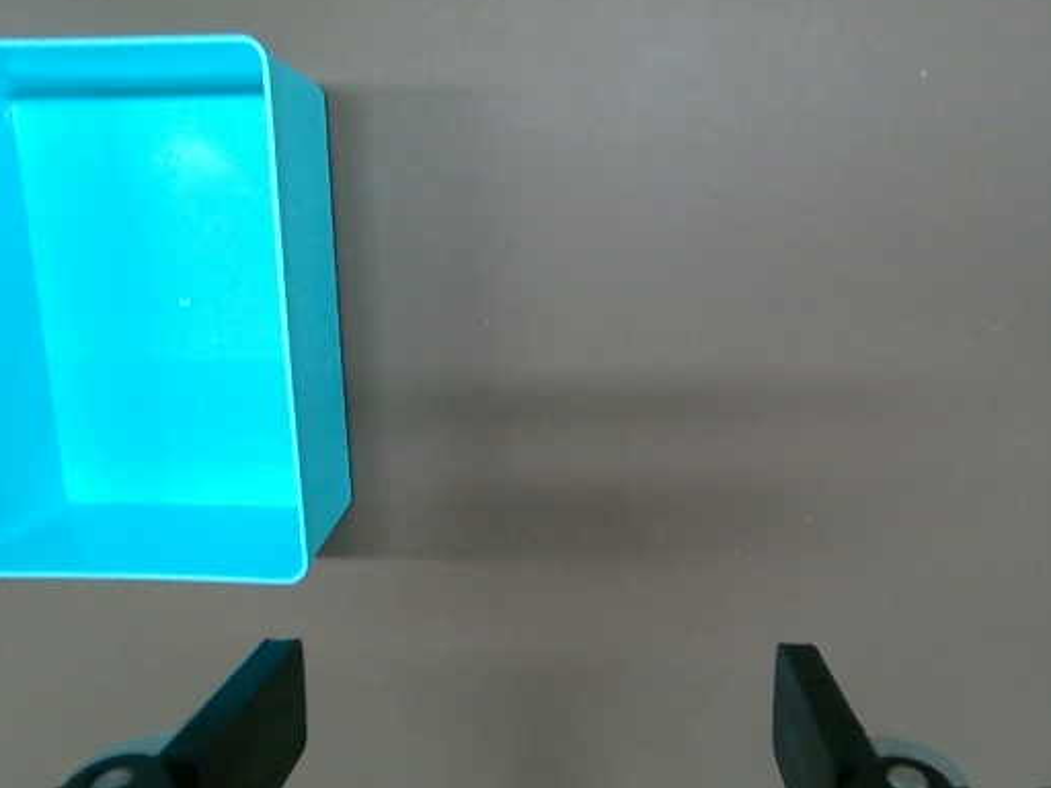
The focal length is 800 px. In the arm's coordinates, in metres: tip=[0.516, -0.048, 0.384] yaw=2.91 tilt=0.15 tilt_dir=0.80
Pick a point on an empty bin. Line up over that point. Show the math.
Empty bin: at (321, 327)
Spot straight below the gripper: (621, 324)
Offset right in the image: about -0.192 m
Offset up in the image: about 0.008 m
Image right, in the arm's axes = (cos(yaw), sin(yaw)) = (cos(2.91), sin(2.91)) = (-0.973, 0.230)
Image up, in the arm's axes = (-sin(yaw), cos(yaw)) = (-0.230, -0.973)
Move = offset right * image right + offset up * image up = -0.192 * (-0.973, 0.230) + 0.008 * (-0.230, -0.973) = (0.185, -0.052) m
Goal = tip + move = (0.516, -0.048) + (0.185, -0.052) = (0.701, -0.100) m
Length of the move = sqrt(0.185^2 + (-0.052)^2) = 0.192 m
Lined up already (within 0.02 m)? 0.192 >= 0.02, so no
